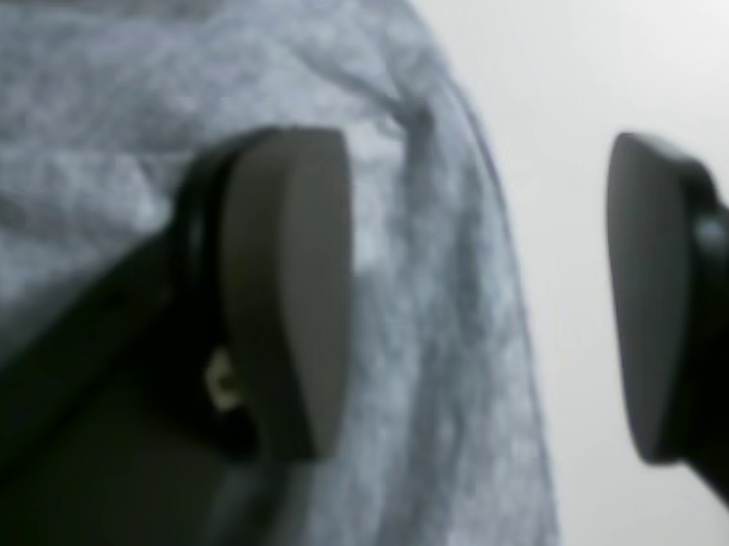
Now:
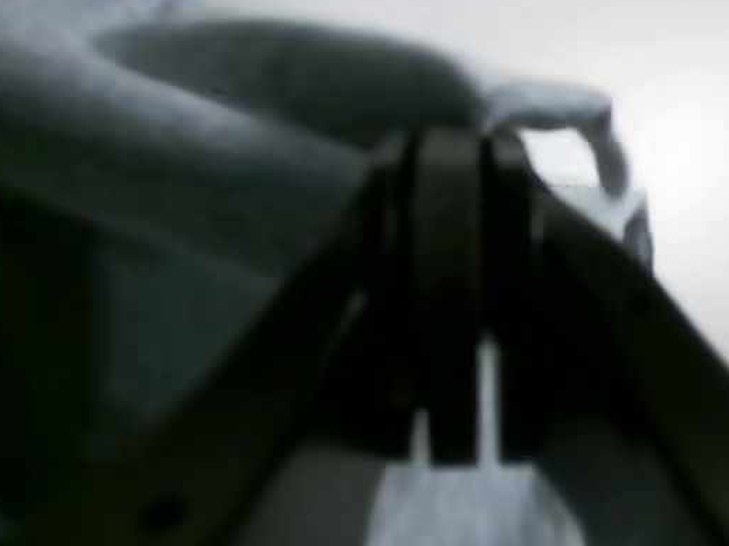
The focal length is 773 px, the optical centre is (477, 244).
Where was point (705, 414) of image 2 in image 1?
on the gripper
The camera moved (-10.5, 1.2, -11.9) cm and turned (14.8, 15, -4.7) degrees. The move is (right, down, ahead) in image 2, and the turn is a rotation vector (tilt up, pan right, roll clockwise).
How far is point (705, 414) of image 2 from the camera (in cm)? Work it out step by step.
Match in image 1: it moves with the camera, so can't triangulate
Depth by eye: about 6.8 cm
